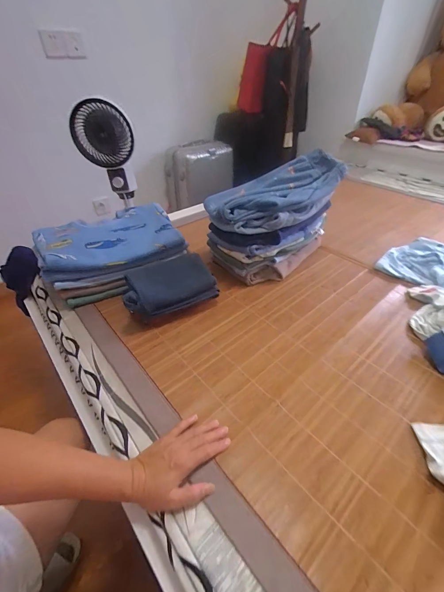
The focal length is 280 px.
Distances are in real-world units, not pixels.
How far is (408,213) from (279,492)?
1.109 meters

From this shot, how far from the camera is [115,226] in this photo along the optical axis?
2.531 feet

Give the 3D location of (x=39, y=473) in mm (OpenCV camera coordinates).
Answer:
(-211, 205, 325)

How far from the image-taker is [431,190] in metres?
1.286

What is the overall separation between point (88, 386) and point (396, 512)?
0.524 m

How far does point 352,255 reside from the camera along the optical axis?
0.892m

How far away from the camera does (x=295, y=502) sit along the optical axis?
0.395 metres

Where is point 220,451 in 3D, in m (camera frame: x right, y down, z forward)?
(-0.002, 0.238, 0.432)

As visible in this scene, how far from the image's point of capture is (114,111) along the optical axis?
35.03 inches

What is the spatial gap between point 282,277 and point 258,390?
1.198 ft

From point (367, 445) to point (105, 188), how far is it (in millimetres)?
1400

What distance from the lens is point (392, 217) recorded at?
1065 mm

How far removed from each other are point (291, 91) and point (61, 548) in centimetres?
187.8

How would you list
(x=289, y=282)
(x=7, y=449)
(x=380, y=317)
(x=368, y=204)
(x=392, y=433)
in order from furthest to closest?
(x=368, y=204) → (x=289, y=282) → (x=380, y=317) → (x=392, y=433) → (x=7, y=449)

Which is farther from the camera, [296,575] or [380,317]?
[380,317]

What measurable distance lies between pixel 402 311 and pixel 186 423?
1.896 feet

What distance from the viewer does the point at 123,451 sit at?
1.492ft

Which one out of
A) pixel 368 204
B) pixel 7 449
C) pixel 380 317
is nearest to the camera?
pixel 7 449

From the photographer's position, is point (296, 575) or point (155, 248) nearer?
point (296, 575)

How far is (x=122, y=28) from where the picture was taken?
0.409 meters

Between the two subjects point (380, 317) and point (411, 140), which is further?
point (411, 140)

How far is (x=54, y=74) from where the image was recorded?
738 mm

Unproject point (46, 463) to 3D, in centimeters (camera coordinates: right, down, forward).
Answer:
(-20.7, 19.6, 33.2)
